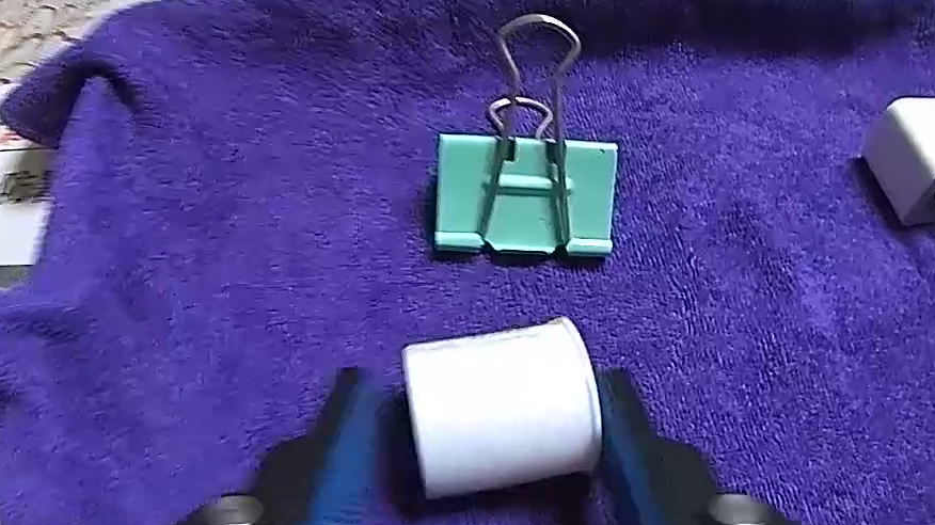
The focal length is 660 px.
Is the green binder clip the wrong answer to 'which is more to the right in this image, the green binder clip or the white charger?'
yes
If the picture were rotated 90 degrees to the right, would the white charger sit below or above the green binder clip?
below
